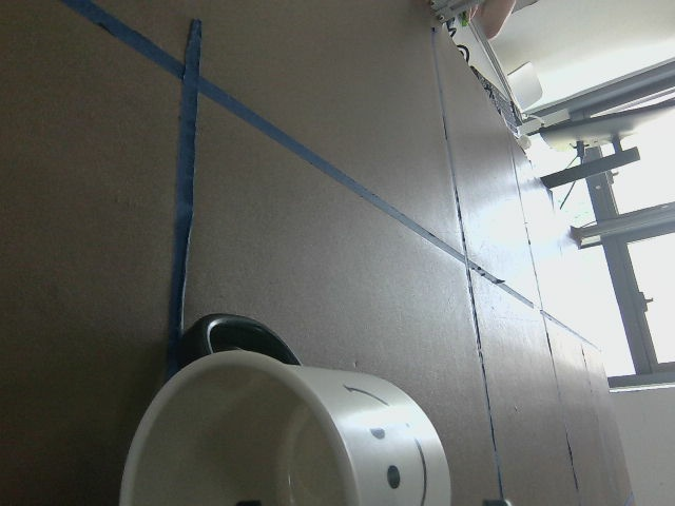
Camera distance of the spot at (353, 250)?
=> about 35.0 cm
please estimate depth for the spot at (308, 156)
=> about 32.8 cm
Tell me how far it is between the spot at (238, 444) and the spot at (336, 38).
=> about 34.1 cm
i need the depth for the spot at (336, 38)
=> about 41.1 cm
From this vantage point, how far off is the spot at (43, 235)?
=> about 16.9 cm
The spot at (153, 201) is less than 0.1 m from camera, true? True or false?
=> false
